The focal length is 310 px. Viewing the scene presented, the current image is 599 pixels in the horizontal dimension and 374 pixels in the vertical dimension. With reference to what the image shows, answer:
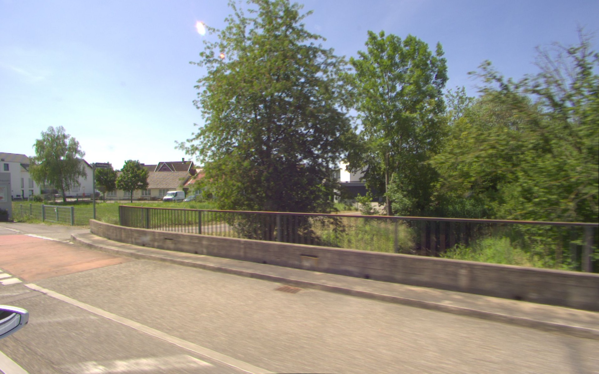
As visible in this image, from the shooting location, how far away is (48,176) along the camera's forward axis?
5722cm

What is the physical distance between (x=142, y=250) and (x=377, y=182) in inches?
800

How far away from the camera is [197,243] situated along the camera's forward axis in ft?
22.8

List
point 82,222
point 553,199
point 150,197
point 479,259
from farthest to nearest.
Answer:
point 150,197, point 82,222, point 479,259, point 553,199

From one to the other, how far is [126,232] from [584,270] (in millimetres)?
11922

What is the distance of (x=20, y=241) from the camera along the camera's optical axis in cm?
995

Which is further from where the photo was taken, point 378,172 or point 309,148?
point 378,172

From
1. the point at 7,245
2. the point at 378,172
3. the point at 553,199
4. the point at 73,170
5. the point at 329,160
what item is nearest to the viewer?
the point at 553,199

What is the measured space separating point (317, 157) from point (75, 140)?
227 ft

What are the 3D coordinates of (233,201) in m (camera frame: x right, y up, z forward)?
(-2.38, -0.30, 11.04)

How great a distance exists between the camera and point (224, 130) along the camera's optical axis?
11881mm

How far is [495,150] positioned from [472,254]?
1034 cm

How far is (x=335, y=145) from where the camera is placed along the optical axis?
12886 mm

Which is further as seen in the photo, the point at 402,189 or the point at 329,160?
the point at 402,189

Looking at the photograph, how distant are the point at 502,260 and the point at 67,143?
7080 cm

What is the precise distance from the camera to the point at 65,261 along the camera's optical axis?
6905 mm

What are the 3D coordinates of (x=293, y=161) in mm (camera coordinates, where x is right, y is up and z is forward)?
(-239, 1072, 11073)

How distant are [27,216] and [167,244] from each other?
69.7ft

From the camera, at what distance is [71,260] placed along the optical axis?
275 inches

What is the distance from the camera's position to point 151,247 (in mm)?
7747

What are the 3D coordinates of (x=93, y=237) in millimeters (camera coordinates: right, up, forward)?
(-6463, -1341, 9585)

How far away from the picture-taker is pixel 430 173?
24261 mm

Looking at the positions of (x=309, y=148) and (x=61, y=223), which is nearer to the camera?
(x=309, y=148)
